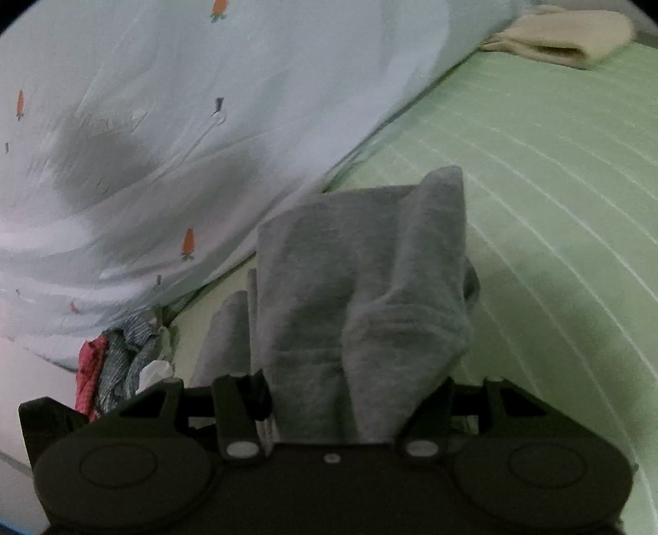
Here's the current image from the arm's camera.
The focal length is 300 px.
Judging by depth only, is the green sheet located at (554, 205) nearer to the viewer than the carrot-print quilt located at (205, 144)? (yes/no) yes
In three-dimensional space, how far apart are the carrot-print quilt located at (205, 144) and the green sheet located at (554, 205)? About 52.3 cm, straight-line.
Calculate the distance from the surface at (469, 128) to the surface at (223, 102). Roughly 38.8 cm in a straight line.
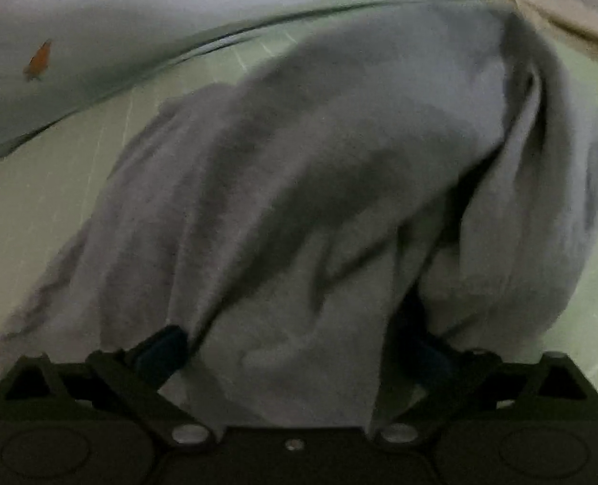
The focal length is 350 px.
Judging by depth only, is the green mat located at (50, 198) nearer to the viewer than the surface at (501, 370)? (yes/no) no
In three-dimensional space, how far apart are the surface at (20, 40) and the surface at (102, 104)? About 16.7 cm, straight-line.
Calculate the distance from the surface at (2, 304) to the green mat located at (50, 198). Roughly 13.2 cm in a straight line.
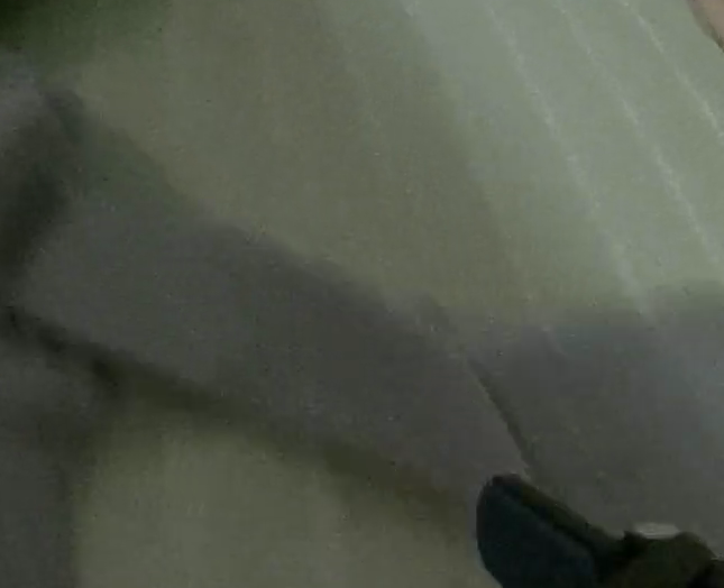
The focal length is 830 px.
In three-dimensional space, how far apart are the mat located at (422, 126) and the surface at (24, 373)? About 17.9 cm, straight-line.
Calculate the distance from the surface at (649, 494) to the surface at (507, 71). Roughly 20.1 cm in a straight line.
